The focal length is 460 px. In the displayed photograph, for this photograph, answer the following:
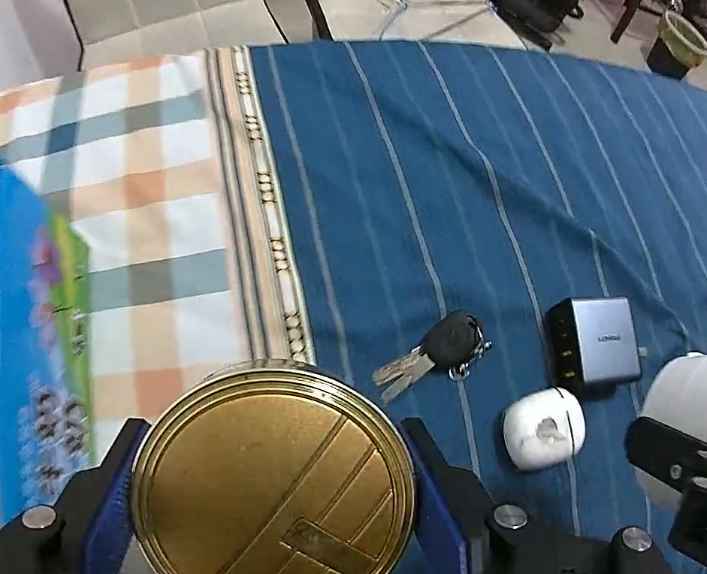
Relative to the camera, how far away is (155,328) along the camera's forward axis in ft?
0.840

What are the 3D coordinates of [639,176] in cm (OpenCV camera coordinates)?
(25.9, -9.7, 34.6)

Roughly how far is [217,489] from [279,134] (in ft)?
0.896

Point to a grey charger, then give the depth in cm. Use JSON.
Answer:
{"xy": [596, 345], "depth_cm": 26.2}

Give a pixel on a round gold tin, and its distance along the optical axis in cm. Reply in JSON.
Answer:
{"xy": [273, 495], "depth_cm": 8.9}

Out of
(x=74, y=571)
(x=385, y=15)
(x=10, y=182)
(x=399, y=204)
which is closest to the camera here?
(x=74, y=571)

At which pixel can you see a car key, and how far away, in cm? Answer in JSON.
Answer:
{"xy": [442, 352], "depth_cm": 26.9}

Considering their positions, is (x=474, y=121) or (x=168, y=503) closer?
(x=168, y=503)

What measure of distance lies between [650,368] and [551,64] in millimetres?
283

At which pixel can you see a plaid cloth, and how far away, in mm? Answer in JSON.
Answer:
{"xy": [134, 168], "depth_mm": 292}

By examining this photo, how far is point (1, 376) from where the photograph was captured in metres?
0.136

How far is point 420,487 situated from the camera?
95 mm

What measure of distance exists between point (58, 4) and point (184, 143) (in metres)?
1.019

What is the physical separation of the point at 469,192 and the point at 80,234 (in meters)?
0.270

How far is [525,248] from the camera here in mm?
305

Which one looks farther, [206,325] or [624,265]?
[624,265]

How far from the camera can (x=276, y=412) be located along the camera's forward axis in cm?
9.3

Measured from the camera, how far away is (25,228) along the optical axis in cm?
17.7

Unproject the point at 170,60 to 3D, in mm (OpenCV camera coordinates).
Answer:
(-144, -192, 330)

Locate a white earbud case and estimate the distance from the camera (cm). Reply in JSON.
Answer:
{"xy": [543, 429], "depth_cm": 24.5}

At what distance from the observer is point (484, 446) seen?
25.7 centimetres

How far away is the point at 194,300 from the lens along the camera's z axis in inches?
10.44
